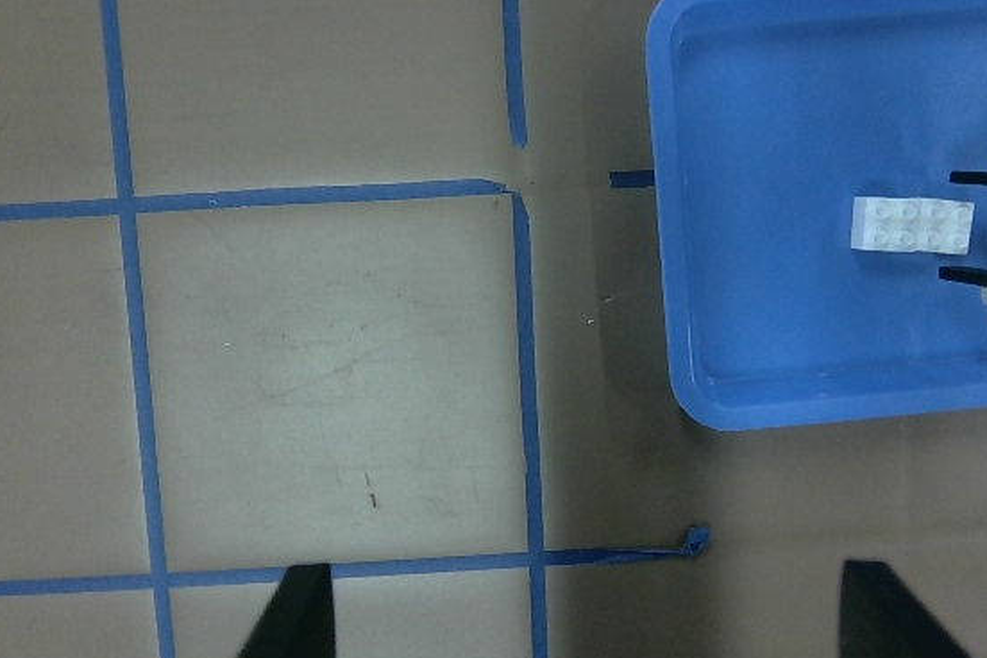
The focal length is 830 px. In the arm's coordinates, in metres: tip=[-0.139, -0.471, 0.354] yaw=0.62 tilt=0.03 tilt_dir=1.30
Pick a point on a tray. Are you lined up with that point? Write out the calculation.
Tray: at (810, 90)
Spot straight below the gripper: (534, 314)
Offset right in the image ≈ 0.171 m
Offset up in the image ≈ 0.137 m
Image right, in the arm's axes = (cos(yaw), sin(yaw)) = (cos(0.62), sin(0.62)) = (0.814, 0.581)
Image up, in the arm's axes = (-sin(yaw), cos(yaw)) = (-0.581, 0.814)
Move = offset right · image right + offset up · image up = 0.171 · (0.814, 0.581) + 0.137 · (-0.581, 0.814) = (0.060, 0.211) m
Target = tip + move = (-0.139, -0.471) + (0.060, 0.211) = (-0.079, -0.260) m
Length of the move = √(0.060² + 0.211²) = 0.219 m
Lined up (within 0.02 m)? 0.219 ≥ 0.02, so no
